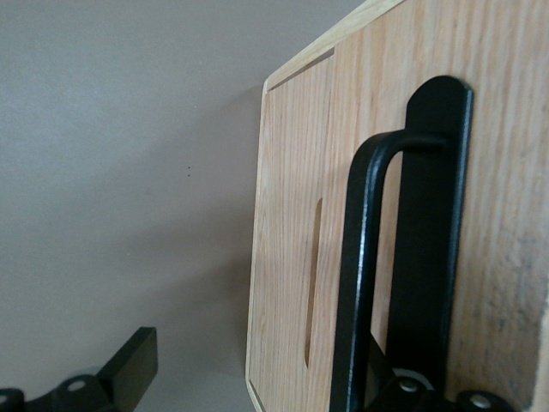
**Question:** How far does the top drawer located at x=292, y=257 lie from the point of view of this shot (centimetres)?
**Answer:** Approximately 26cm

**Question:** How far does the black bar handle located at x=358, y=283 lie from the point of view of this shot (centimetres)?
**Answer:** Approximately 11cm

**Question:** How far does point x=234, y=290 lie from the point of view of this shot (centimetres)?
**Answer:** Approximately 37cm

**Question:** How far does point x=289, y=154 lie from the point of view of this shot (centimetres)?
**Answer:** Approximately 27cm

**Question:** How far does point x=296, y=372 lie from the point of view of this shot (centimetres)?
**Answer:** Approximately 25cm

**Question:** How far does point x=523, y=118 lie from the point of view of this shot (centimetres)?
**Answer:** Approximately 10cm

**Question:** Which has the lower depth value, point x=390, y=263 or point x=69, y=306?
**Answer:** Point x=390, y=263

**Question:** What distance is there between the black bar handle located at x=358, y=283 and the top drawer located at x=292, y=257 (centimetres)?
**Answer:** Approximately 15cm

